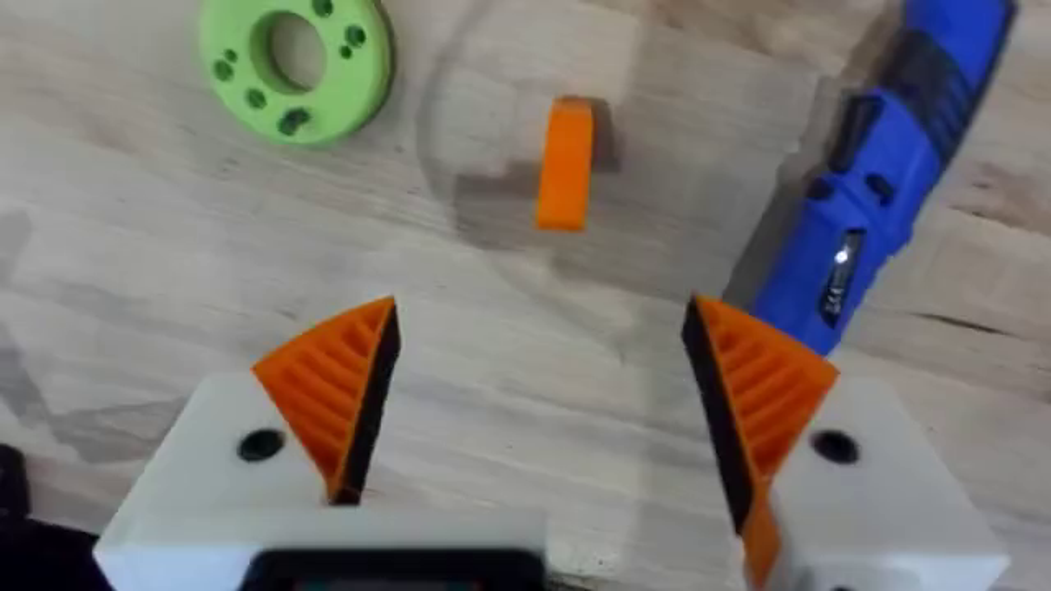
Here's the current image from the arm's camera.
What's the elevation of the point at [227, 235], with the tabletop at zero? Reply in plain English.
It's 0.0 centimeters up.
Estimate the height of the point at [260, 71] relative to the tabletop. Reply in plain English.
It's 1.7 centimeters up.
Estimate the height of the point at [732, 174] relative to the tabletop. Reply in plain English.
Its height is 0.0 centimeters.
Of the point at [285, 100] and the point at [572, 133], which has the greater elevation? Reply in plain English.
It's the point at [572, 133].
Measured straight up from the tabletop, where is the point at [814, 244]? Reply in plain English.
It's 3.7 centimeters up.
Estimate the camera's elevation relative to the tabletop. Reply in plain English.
It's 31.7 centimeters up.
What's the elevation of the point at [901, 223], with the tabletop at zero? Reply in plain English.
Its height is 3.9 centimeters.
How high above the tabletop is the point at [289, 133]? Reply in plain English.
It's 2.1 centimeters up.
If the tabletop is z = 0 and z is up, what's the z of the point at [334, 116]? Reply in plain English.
Its height is 2.1 centimeters.
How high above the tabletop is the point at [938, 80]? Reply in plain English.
Its height is 3.4 centimeters.
